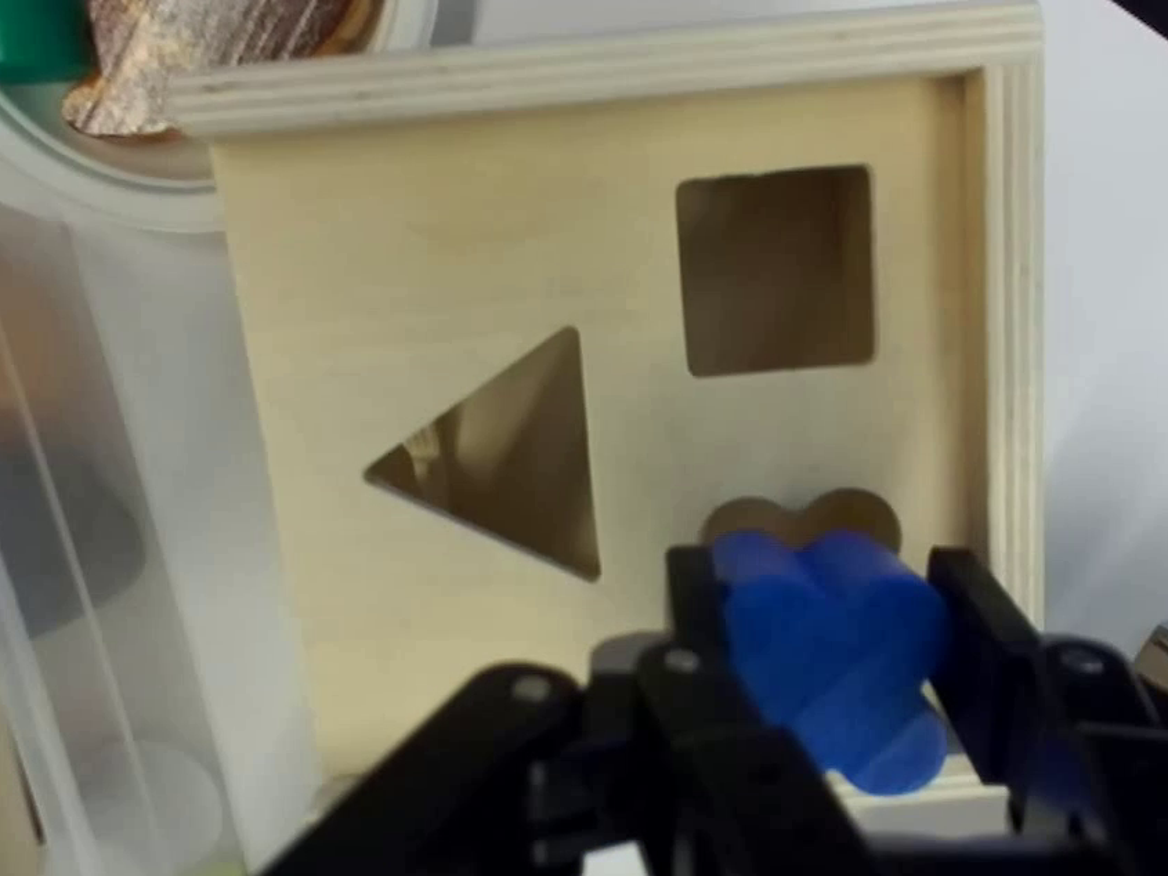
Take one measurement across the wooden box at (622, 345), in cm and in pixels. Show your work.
True span ≈ 13.8 cm
Opposite edges: (263, 428), (1039, 250)
Span in pixels = √((1039 − 263)² + (428 − 250)²) = 796 px
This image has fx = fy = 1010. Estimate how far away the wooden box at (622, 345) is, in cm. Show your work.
Depth = focal length × true span ÷ span in pixels = 1010 × 13.8 ÷ 796 = 17.5 cm
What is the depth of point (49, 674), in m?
0.24
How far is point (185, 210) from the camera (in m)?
0.28
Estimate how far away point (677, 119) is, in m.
0.17
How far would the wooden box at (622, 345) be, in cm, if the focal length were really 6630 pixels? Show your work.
Depth = focal length × true span ÷ span in pixels = 6630 × 13.8 ÷ 796 = 114.9 cm
